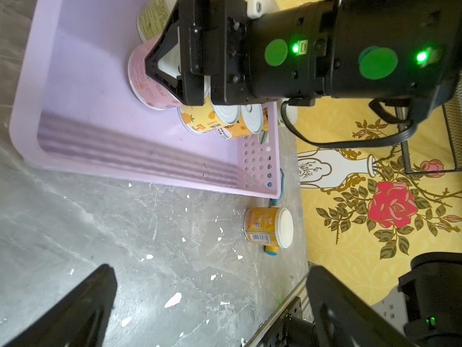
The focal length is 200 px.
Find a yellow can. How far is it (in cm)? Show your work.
Position in the image: (268, 223)
Edge pixels: (244, 227), (293, 227)
Apparent size = 293 − 244 = 49 px
Physical size ≈ 9.1 cm
Distance = focal length × physical size / apparent size = 200 × 9.1 / 49 = 37.1 cm
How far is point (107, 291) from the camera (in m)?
0.10
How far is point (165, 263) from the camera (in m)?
0.25
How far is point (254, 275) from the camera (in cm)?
40.6
